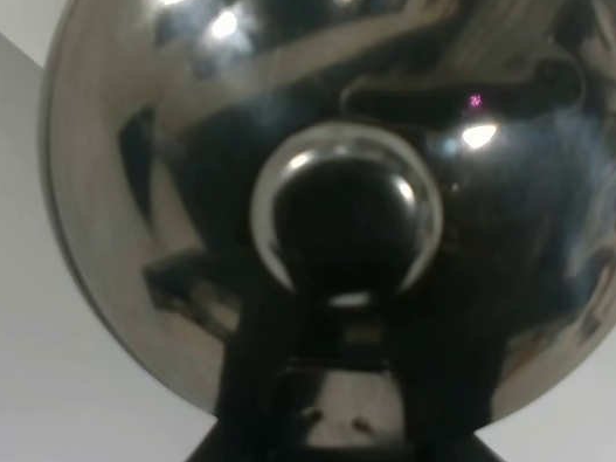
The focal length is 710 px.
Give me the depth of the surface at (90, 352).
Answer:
Roughly 34.3 cm from the viewpoint.
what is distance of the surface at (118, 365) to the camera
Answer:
Roughly 34.8 cm from the viewpoint.
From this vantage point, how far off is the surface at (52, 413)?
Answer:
33.9 cm, roughly.
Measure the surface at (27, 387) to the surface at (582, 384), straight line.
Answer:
~26.2 cm
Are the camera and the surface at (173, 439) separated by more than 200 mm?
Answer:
yes
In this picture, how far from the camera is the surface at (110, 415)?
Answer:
Close to 34.6 cm.
